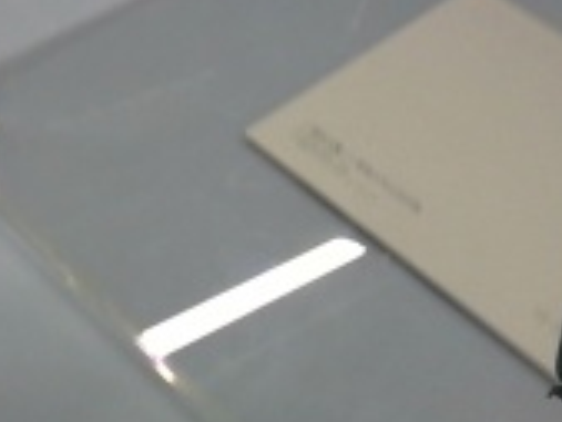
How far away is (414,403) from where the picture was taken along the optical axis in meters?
0.170

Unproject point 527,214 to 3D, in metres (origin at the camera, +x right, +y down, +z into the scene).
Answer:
(0.070, 0.002, 0.221)

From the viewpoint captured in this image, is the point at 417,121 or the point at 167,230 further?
the point at 417,121

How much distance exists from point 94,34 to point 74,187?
0.068 metres

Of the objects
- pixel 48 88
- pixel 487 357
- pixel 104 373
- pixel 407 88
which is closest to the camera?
pixel 104 373

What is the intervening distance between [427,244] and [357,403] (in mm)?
55

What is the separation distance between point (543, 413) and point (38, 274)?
0.412ft

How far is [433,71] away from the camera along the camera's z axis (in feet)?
0.852

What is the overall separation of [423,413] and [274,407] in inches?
1.39

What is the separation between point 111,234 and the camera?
0.182 m

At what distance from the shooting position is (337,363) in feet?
0.566

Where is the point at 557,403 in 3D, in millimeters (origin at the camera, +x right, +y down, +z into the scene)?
(66, 47, 180)

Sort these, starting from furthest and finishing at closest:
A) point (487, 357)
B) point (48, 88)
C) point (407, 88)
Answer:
1. point (407, 88)
2. point (48, 88)
3. point (487, 357)

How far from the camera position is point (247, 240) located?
0.629 feet

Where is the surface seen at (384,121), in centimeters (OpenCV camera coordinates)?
(3.1, -2.8, 23.5)

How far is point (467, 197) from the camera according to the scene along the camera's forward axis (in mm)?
221

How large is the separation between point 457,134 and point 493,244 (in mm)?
44

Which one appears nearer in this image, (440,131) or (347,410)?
(347,410)

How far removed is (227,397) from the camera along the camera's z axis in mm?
160

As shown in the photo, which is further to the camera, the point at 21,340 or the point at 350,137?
the point at 350,137

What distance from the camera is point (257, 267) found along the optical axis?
0.611 ft

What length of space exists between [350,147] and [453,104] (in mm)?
47

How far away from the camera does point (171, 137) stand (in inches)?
8.28
